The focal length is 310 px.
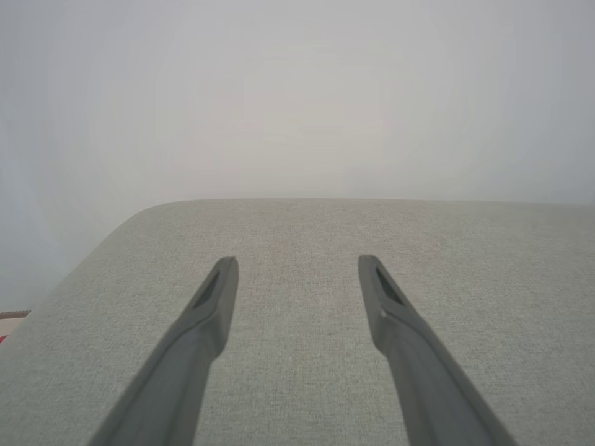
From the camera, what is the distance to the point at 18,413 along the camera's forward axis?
0.707ft

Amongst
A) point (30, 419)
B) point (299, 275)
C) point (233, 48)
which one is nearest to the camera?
point (30, 419)

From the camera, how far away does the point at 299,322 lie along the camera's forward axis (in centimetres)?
27.0

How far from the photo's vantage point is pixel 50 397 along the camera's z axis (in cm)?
22.5

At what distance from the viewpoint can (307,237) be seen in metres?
0.379

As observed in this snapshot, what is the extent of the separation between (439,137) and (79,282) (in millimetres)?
663

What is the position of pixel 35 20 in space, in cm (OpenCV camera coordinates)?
(-46.3, -35.8, 50.2)

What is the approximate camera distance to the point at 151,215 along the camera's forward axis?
471 mm

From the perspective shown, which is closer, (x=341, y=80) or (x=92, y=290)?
(x=92, y=290)

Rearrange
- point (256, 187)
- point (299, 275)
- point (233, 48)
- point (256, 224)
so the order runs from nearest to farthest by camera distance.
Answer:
point (299, 275)
point (256, 224)
point (233, 48)
point (256, 187)

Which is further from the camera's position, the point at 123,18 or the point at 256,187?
the point at 256,187

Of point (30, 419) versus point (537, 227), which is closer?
point (30, 419)

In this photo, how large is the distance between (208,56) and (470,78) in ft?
1.636

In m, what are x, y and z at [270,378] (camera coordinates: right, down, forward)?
(-0.021, 0.118, 0.232)

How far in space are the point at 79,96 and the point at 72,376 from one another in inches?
22.25

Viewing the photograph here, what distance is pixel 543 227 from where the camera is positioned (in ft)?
1.233

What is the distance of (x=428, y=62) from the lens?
55.3 cm

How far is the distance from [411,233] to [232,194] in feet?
1.447

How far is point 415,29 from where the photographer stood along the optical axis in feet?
1.714

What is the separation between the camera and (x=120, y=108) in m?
0.596

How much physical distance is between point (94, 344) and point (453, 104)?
26.81 inches

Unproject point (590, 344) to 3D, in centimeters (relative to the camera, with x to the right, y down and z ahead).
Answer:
(24.1, 10.1, 23.8)

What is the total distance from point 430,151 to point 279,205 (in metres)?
0.385
